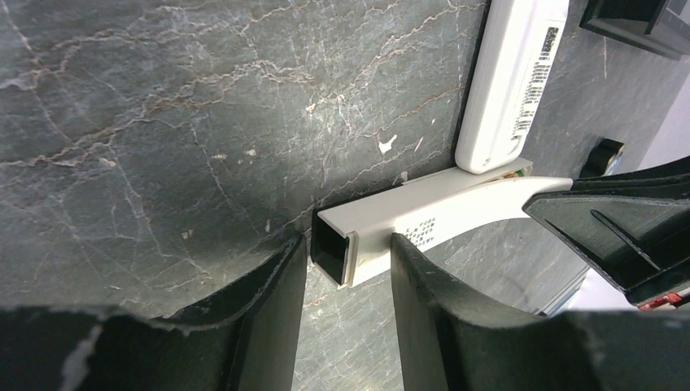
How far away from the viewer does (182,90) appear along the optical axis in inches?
3.80

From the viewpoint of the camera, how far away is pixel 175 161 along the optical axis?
104mm

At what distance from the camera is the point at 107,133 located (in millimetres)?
90

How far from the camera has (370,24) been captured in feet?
0.411

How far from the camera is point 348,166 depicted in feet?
0.492

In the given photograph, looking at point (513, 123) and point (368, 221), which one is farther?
point (513, 123)

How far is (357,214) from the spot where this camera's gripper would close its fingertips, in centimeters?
1.2

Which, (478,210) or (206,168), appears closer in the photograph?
(206,168)

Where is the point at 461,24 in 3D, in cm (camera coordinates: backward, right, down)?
(-15.5, 4.9, -7.6)

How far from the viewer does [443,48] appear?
15.5 cm

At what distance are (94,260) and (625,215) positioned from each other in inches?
9.83

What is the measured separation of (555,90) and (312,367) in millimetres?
244

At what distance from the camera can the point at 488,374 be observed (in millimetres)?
51

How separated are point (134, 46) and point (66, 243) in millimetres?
56

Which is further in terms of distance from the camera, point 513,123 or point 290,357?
point 513,123

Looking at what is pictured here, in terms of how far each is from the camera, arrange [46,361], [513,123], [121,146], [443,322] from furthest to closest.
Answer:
[513,123] > [121,146] > [443,322] > [46,361]

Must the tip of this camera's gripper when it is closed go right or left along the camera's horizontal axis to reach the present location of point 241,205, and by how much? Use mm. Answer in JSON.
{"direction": "left", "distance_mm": 37}

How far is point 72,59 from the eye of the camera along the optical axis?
0.261ft

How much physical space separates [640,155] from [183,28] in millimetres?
665

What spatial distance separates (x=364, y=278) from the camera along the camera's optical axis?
0.151 meters

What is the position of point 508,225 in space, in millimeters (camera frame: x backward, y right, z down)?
(-303, 137, 25)

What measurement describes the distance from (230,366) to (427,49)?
13.9 centimetres

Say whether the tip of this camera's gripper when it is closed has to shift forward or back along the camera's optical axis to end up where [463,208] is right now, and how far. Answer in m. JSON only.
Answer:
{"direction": "forward", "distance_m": 0.025}

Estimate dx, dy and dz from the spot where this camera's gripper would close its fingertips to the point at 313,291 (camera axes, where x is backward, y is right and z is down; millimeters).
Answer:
(-23, -16, 28)

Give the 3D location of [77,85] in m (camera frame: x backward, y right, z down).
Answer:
(-0.082, -0.064, -0.026)

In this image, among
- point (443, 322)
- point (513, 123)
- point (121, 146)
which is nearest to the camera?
point (443, 322)

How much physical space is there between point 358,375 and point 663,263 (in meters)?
0.199
